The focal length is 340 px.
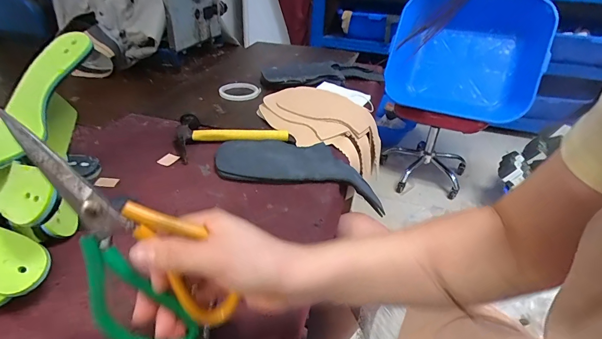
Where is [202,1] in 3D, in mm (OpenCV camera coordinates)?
(-265, -451, 907)

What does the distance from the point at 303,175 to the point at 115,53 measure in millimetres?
591

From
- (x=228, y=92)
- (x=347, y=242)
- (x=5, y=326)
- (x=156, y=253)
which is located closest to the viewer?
(x=156, y=253)

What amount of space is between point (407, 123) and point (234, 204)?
1.64 meters

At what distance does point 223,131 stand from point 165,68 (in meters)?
0.43

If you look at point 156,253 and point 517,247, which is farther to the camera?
point 517,247

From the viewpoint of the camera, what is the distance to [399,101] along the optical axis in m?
1.55

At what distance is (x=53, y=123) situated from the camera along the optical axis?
1.596ft

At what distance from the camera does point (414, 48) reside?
1550mm

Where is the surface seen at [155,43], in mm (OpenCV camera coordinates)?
(-328, -286, 765)

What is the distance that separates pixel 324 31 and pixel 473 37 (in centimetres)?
94.6

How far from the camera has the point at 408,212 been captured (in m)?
1.60

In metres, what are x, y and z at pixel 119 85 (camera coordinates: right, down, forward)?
(-0.436, -0.203, 0.815)

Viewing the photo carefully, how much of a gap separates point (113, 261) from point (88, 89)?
681mm

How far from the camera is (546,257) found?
28.3 centimetres

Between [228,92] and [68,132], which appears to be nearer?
[68,132]

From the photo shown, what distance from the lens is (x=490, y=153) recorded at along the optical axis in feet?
6.01

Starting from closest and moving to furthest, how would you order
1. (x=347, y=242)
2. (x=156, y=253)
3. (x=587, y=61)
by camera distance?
1. (x=156, y=253)
2. (x=347, y=242)
3. (x=587, y=61)

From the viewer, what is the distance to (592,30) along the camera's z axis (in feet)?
6.80

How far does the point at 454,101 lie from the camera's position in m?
1.54

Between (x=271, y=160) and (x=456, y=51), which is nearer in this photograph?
(x=271, y=160)

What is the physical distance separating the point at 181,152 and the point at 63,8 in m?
0.57

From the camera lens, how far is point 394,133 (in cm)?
189.3
